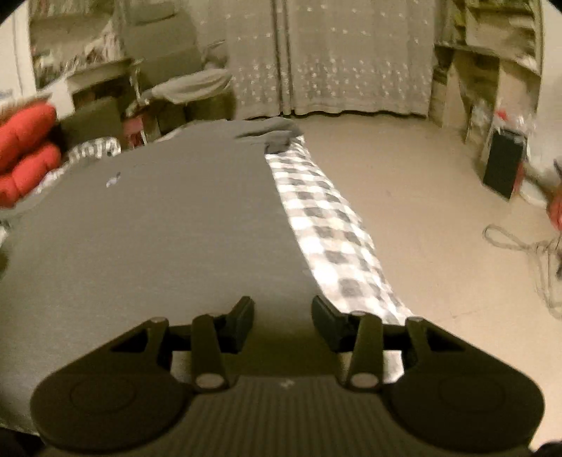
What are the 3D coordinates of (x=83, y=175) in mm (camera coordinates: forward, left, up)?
(402, 414, 139)

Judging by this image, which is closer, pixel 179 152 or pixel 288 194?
pixel 288 194

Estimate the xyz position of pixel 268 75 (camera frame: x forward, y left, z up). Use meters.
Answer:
(1.571, 0.133, 1.185)

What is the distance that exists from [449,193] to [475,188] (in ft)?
0.671

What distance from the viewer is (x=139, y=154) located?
0.430m

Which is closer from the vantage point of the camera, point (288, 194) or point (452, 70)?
point (288, 194)

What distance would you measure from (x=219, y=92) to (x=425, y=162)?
1.213m

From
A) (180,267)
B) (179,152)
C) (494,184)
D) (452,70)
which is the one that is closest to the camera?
(180,267)

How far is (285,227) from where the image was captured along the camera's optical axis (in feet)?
0.758

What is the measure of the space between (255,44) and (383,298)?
1.914 m

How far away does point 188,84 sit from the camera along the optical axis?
113.3 centimetres

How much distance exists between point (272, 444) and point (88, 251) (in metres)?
0.293

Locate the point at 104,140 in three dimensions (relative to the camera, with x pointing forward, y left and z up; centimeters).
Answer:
(61.7, 56.3, 31.8)

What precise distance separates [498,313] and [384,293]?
664mm

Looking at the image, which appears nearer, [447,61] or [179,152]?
[179,152]

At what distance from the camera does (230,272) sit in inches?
7.85

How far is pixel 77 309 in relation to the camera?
175mm

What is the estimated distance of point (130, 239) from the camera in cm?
23.9

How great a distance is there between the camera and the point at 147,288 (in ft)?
0.631

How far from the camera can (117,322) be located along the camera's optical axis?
0.169m

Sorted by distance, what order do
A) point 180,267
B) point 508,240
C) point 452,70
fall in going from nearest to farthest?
1. point 180,267
2. point 508,240
3. point 452,70

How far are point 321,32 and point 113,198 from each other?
1.800 m

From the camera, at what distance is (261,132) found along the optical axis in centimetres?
38.0
